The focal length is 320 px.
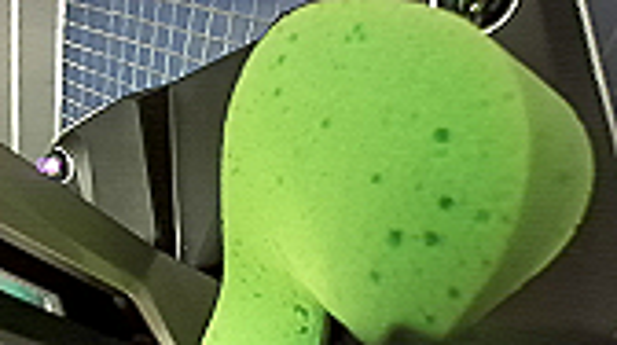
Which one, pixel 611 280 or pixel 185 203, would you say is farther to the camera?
pixel 185 203

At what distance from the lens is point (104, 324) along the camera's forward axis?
0.203 meters

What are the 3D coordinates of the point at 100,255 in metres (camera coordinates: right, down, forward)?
(-0.114, 0.046, 0.182)

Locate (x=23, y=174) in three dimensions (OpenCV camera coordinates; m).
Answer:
(-0.142, -0.001, 0.164)

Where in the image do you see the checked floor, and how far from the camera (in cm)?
(148, 53), 74.9 cm

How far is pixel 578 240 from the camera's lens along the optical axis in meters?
0.207

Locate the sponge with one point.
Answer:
[387, 166]

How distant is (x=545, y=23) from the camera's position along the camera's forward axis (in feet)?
0.677

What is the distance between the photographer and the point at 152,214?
398mm

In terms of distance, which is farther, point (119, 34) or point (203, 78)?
point (119, 34)

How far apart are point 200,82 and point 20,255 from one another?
0.280 meters

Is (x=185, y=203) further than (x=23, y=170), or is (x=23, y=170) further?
(x=185, y=203)

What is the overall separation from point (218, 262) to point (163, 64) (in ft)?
1.781

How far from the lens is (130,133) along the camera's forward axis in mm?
407

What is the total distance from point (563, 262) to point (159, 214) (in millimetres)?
401

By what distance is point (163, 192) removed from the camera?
409mm

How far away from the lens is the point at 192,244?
40.4 cm

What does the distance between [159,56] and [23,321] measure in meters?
0.697

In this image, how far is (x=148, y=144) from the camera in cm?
40.4
